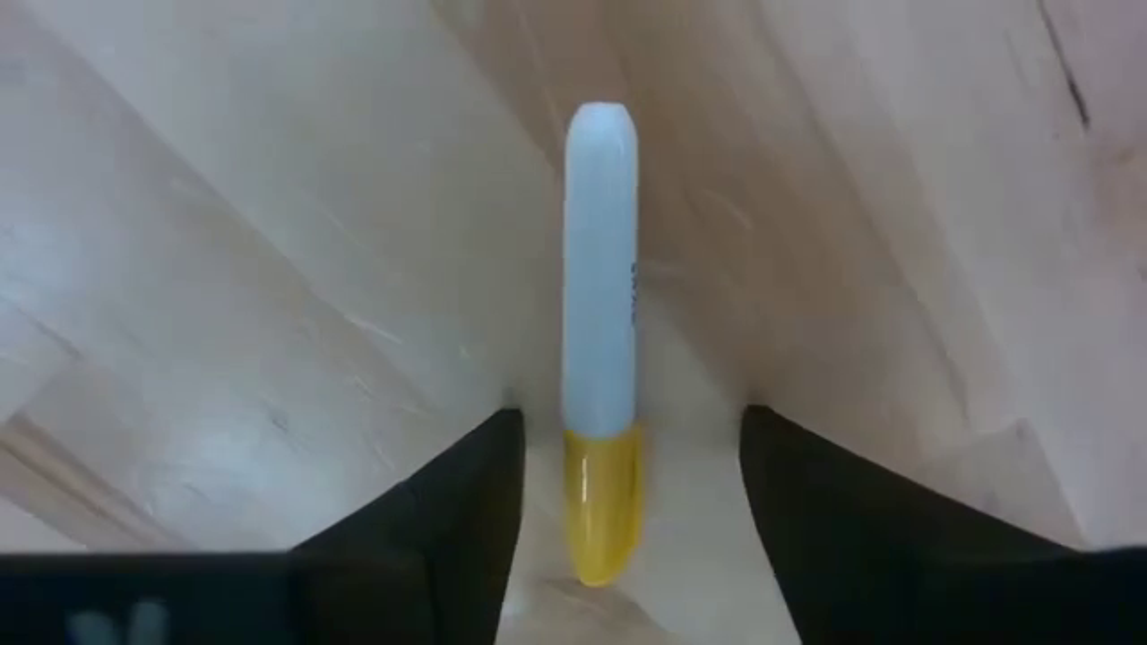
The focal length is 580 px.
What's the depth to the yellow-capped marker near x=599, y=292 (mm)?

The depth is 86 millimeters.

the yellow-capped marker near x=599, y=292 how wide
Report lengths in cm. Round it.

I'd estimate 1 centimeter.

